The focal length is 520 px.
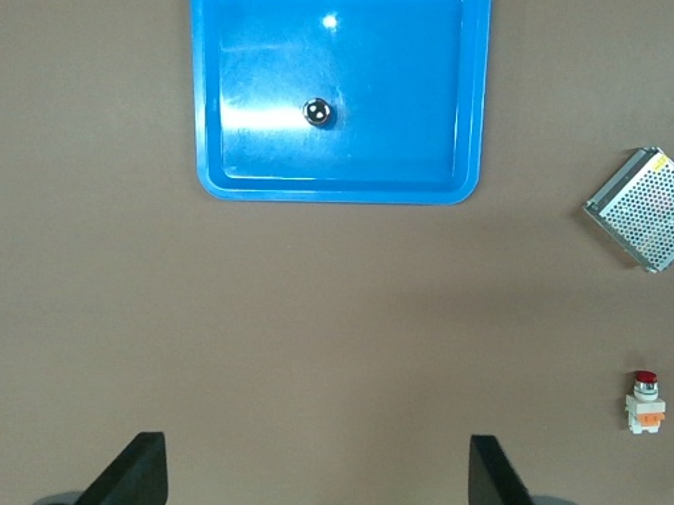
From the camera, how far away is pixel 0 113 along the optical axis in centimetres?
64.0

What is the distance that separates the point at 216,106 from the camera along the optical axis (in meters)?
0.624

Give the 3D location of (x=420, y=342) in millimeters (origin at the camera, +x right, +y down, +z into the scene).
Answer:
(111, 119, 677)

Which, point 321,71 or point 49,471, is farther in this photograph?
point 49,471

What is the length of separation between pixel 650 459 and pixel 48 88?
930 millimetres

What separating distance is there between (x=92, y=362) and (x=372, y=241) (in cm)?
41.3

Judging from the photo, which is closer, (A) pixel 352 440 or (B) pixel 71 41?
(B) pixel 71 41

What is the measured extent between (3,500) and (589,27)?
1.009 m

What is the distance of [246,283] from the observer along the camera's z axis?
2.197 feet

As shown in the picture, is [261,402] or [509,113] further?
[261,402]

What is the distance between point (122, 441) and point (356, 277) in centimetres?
40.6

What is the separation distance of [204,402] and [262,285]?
187 mm

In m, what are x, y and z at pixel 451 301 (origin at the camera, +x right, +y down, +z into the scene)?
(0.149, 0.063, 0.664)

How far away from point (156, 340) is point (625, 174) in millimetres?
627

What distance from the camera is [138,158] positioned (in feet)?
2.116

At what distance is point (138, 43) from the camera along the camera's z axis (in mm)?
619

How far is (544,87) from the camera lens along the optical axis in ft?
2.007

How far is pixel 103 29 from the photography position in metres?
0.618

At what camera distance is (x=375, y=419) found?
2.296 ft

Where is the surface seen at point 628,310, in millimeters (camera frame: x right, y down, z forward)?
(381, 76, 658)

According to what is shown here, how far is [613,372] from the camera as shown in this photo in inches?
26.59
